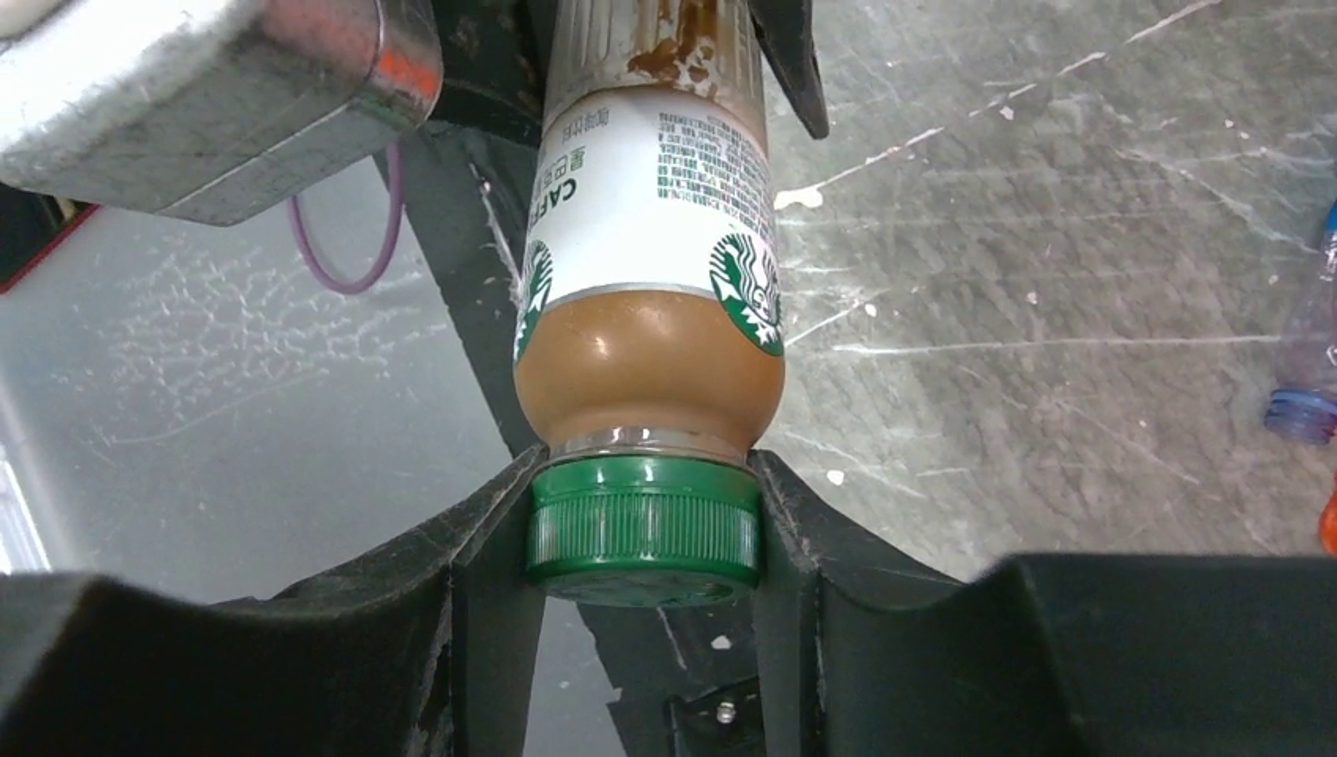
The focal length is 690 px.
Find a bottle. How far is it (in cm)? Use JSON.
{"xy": [647, 330], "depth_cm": 11.9}
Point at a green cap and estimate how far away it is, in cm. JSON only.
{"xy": [642, 521], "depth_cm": 10.9}
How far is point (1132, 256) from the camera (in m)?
0.400
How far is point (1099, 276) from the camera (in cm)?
40.3
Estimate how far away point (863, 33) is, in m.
0.421
